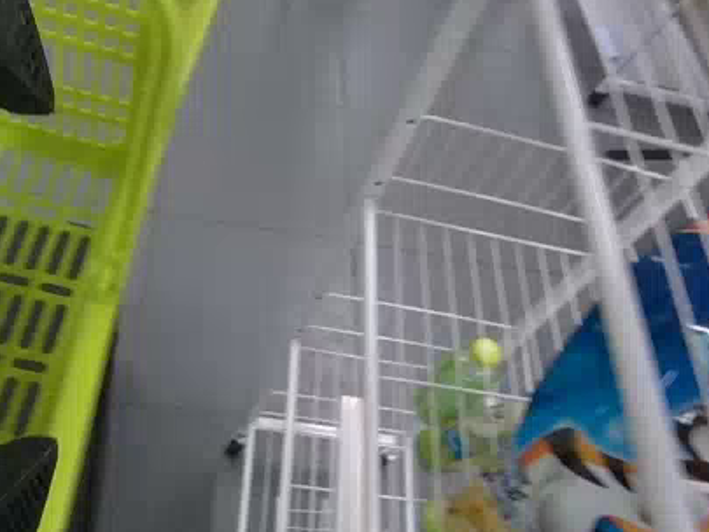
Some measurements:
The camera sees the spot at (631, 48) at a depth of 215.0 cm.
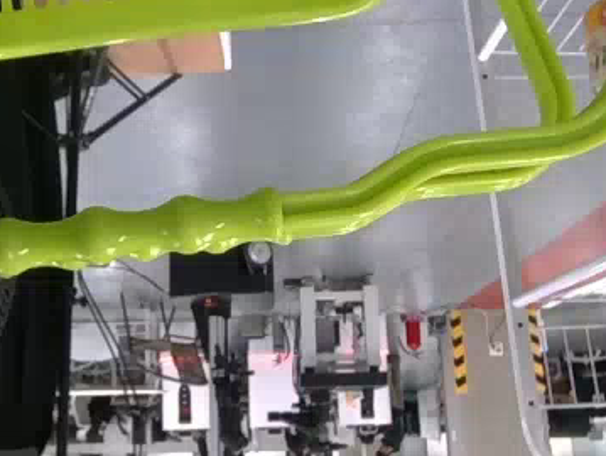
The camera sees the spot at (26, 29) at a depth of 34.7 cm.
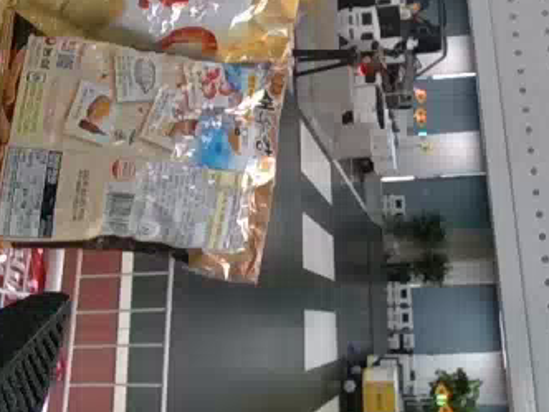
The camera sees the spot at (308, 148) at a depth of 636.6 cm.
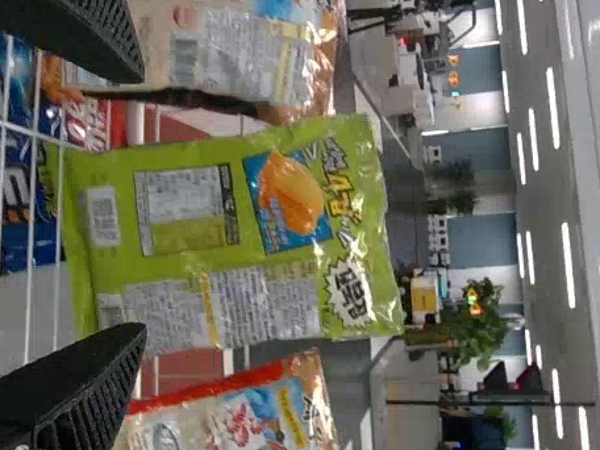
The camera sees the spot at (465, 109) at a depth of 737.8 cm.
